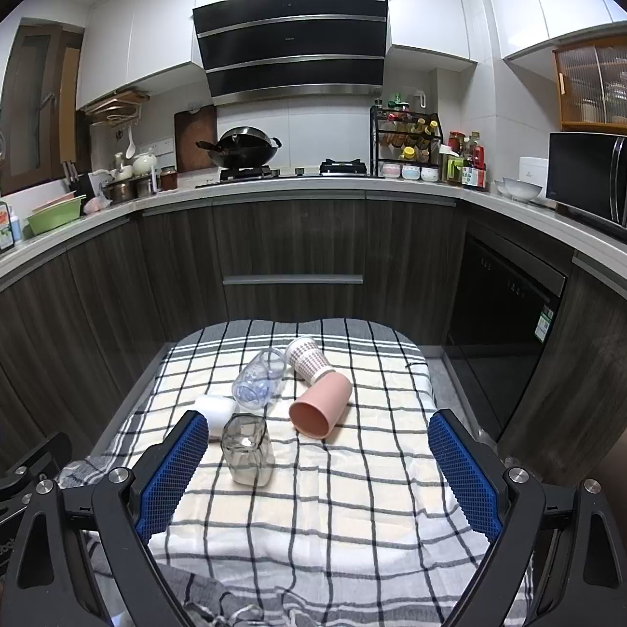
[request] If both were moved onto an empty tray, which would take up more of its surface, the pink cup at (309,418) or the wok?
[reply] the wok
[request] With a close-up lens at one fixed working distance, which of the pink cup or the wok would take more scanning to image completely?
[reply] the wok
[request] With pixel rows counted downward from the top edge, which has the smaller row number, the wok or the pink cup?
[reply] the wok
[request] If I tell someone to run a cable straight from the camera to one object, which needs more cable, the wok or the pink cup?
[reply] the wok
